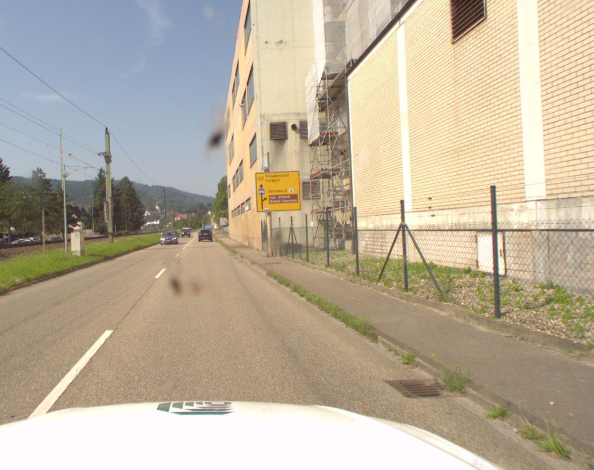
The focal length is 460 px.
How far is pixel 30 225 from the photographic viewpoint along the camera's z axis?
64.1 meters

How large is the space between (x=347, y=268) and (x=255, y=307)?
554 cm

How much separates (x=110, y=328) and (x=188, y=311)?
1.98 meters

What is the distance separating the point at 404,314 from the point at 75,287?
29.3ft

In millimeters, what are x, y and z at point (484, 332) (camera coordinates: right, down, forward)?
(2385, 1296, 6982)

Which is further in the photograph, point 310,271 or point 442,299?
point 310,271

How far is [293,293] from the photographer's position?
11.4m

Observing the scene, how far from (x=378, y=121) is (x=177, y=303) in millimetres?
9763

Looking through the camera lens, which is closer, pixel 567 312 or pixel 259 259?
pixel 567 312

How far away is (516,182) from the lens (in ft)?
31.9

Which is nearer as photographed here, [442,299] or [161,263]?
[442,299]

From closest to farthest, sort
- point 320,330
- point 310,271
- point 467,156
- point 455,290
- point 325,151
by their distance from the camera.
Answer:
point 320,330 < point 455,290 < point 467,156 < point 310,271 < point 325,151

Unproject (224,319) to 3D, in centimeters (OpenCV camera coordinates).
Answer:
(-134, 148, 804)

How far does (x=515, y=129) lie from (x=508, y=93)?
2.34 feet

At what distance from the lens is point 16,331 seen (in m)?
6.54

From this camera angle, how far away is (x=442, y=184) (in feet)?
40.4

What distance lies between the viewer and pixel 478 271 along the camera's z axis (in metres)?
11.1

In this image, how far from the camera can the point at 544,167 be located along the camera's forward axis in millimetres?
8985

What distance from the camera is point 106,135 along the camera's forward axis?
3575cm

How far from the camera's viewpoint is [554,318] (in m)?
6.98

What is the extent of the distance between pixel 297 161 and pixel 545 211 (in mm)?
20835

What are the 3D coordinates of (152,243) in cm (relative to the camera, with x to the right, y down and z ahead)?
(-1581, 91, 4726)

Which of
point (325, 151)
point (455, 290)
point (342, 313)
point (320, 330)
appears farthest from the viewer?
point (325, 151)
